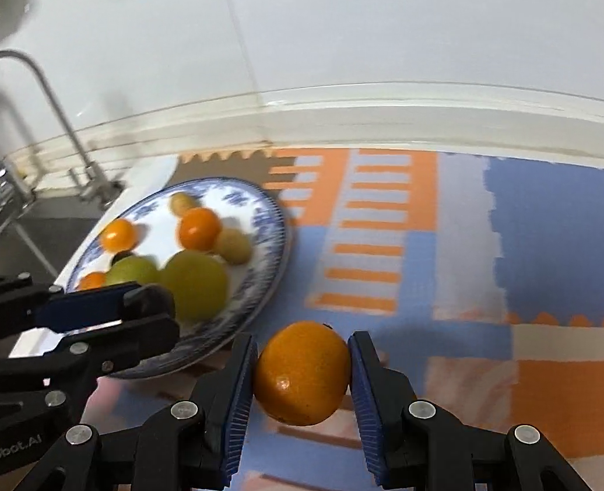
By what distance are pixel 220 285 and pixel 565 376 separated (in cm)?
22.6

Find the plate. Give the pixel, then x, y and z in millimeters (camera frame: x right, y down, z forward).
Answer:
[264, 209], at (-31, -30, 301)

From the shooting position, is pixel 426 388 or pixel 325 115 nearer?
pixel 426 388

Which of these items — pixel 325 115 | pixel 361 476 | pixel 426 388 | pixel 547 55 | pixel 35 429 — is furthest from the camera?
pixel 325 115

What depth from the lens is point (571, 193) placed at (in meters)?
0.252

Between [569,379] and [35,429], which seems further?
[569,379]

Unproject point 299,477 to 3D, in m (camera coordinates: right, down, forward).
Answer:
(-0.001, 0.122, 0.161)

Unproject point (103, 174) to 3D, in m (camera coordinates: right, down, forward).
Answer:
(-0.261, -0.093, 0.416)

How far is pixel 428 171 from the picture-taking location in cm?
30.9

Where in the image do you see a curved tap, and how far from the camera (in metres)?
(59,111), 0.338 metres

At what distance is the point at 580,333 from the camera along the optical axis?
0.173 metres

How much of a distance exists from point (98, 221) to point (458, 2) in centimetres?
47.5

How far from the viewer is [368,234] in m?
0.273

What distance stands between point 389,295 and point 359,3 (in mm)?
257

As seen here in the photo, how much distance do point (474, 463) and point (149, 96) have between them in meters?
0.485

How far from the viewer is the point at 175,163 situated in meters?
0.417

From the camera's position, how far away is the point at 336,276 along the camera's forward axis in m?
0.252

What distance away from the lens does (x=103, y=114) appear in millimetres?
449

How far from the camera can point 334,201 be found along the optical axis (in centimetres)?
30.8
